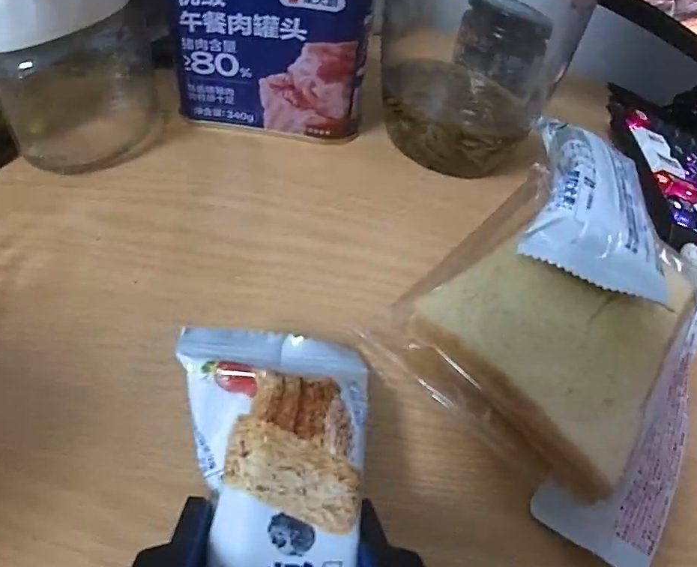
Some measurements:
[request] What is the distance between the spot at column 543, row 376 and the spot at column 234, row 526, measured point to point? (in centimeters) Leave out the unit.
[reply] 9.7
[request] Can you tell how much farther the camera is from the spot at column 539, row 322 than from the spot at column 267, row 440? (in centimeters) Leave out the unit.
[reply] 4.0
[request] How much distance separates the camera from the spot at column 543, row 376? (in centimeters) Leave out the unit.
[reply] 12.9
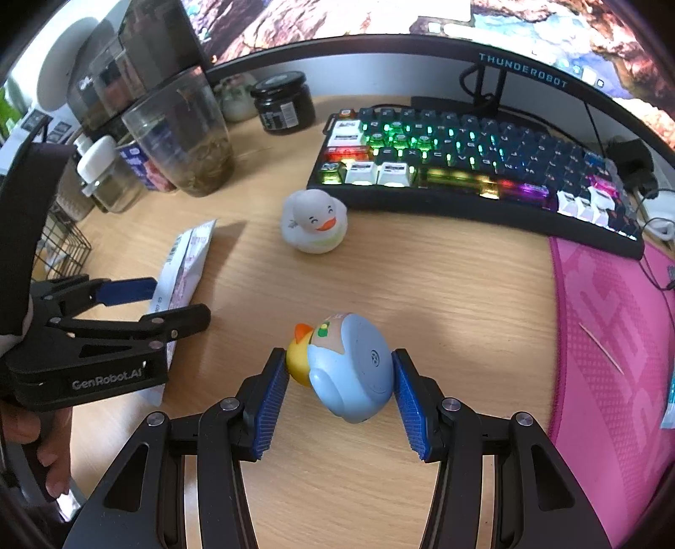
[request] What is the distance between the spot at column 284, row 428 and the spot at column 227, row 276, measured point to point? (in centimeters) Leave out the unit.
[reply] 11.3
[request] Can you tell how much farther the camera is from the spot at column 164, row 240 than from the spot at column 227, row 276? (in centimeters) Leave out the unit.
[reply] 3.7
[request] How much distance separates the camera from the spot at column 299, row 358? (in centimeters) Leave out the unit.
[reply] 10.6
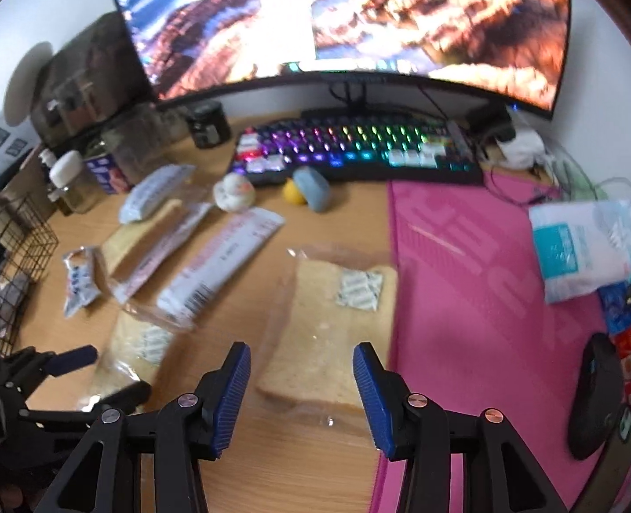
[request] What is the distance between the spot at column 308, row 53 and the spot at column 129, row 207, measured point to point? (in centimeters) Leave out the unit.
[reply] 26.5
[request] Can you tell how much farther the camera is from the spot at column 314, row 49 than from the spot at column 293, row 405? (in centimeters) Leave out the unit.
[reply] 7.0
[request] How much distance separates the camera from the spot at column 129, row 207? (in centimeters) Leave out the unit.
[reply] 24.8
